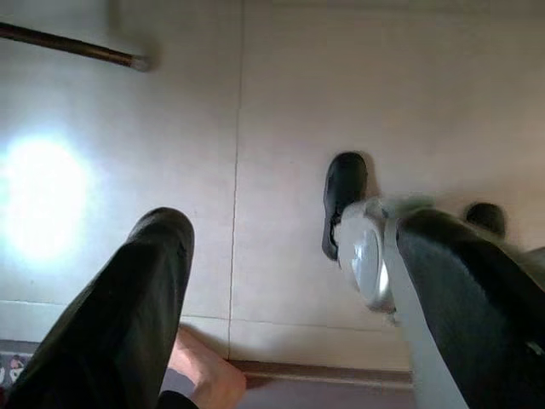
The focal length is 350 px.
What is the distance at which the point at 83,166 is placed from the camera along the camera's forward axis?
26.22 inches

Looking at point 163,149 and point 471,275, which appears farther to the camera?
point 163,149

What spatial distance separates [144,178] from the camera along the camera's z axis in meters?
0.664

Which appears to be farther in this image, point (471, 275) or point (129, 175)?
point (129, 175)

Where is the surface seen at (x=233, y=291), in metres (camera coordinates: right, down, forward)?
(-0.084, 0.176, 0.702)

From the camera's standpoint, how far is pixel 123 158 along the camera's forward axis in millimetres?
658

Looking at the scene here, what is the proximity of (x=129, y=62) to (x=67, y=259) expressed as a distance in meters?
0.418

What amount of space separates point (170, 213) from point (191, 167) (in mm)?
574

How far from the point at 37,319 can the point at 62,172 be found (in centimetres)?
33.3

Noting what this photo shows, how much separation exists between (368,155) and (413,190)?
0.107m

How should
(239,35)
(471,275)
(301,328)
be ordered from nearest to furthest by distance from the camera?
(471,275)
(239,35)
(301,328)

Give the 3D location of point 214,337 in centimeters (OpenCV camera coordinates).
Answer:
(-12.6, 27.4, 71.6)

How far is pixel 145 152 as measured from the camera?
0.652 meters

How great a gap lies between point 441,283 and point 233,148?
0.587 meters

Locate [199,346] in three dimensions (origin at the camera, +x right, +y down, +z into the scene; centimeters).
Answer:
(-15.0, 28.1, 68.9)

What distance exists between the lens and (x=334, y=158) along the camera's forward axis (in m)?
0.634

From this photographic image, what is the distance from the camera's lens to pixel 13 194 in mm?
688

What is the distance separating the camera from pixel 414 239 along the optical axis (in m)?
0.092

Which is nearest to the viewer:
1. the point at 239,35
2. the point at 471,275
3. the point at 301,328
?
the point at 471,275

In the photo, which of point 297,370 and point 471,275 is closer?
point 471,275

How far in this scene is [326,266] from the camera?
67.1 cm

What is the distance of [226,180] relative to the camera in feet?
2.148

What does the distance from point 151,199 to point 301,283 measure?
0.335m
